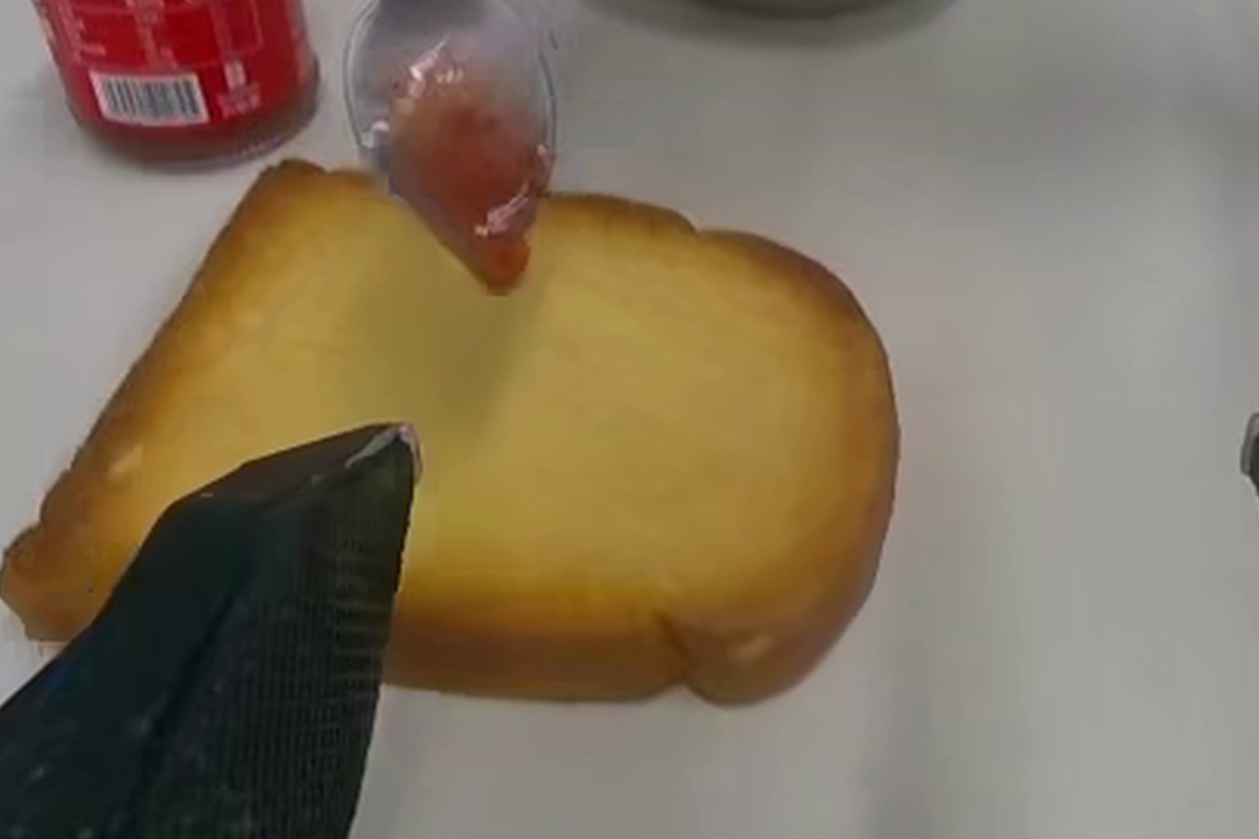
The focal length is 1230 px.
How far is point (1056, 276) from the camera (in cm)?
27.5
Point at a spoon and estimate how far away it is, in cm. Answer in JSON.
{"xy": [448, 100], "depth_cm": 16.4}
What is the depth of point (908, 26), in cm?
35.0
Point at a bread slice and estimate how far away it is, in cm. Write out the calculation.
Location: (661, 424)
Edges: (119, 392), (890, 490)
Size in the image = √((890 − 119)² + (490 − 392)²) = 777 px
Real size ≈ 13.5 cm
Distance = focal length × real size / size in the image = 1230 × 13.5 / 777 = 21.4 cm
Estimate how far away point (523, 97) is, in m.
0.17
